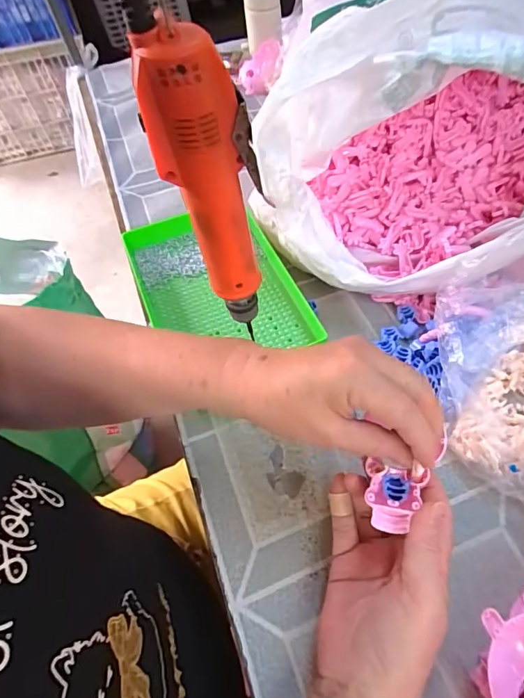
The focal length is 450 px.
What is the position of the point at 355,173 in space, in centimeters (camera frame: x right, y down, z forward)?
(11.4, -21.0, 51.7)

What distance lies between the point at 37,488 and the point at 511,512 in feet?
1.074

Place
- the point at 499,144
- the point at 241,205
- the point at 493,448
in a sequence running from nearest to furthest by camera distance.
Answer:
the point at 241,205 < the point at 493,448 < the point at 499,144

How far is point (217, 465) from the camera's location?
1.309 feet

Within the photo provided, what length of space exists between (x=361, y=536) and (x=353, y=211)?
337 mm

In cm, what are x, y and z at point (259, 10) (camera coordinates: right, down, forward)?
(0.0, -61.0, 79.6)

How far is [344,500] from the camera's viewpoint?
32.2 centimetres

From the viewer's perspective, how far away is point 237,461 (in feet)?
1.302

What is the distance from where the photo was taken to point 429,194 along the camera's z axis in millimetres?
513

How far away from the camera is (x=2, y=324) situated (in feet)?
1.131

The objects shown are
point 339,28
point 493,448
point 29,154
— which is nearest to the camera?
point 493,448

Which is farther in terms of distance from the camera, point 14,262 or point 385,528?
point 14,262

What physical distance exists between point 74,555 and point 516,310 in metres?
0.369

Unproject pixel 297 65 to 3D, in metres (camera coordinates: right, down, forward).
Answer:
(0.034, -0.252, 0.388)

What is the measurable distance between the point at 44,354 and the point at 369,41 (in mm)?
389

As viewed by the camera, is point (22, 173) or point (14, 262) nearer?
point (14, 262)

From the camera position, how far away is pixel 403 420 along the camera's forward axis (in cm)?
25.9

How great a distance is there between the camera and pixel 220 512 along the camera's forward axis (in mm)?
374

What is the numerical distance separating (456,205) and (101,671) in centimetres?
52.6

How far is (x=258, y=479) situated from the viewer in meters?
0.383

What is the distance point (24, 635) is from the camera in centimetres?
17.8

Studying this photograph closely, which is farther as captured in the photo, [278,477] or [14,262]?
[14,262]

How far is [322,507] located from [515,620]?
15.3 centimetres
